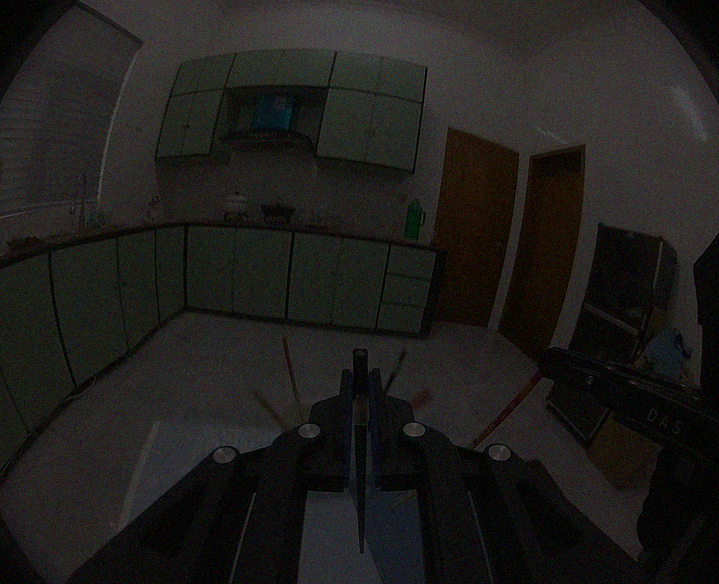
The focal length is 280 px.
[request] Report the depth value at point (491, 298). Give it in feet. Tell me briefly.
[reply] It's 9.4 feet away.
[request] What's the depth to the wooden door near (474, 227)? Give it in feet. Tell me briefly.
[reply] 8.5 feet from the camera.
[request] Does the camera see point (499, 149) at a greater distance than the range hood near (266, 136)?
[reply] yes
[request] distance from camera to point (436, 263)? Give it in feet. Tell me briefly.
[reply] It's roughly 6.9 feet from the lens.
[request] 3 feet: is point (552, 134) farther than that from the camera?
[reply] yes
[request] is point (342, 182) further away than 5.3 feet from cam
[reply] yes
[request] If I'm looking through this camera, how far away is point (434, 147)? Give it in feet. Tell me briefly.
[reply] Around 7.6 feet.
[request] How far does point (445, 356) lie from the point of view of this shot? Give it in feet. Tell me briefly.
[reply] Looks like 6.8 feet.
